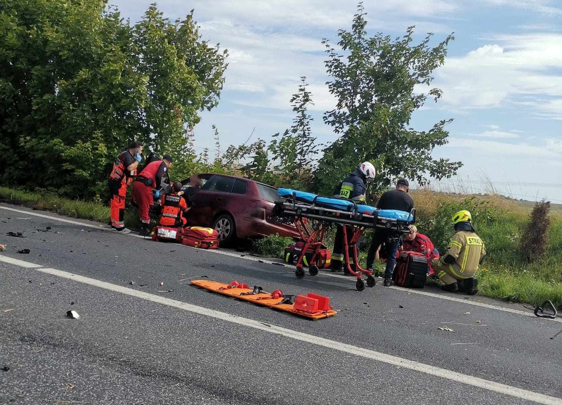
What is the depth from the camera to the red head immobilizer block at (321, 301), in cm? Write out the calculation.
Edge pixels: (307, 293), (331, 309)
Actual size across the line of sight ≈ 31.6 cm
Size in the image = √((331 − 307)² + (309 − 293)²) = 29 px
Focal length ≈ 550 px
Distance from the camera = focal length × actual size ÷ size in the image = 550 × 31.6 ÷ 29 = 599.3 cm
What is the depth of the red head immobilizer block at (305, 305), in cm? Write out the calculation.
Edge pixels: (294, 302), (318, 306)
Actual size across the line of sight ≈ 26.4 cm
Size in the image = √((318 − 294)² + (306 − 302)²) = 24 px
Distance from the camera = focal length × actual size ÷ size in the image = 550 × 26.4 ÷ 24 = 605.0 cm
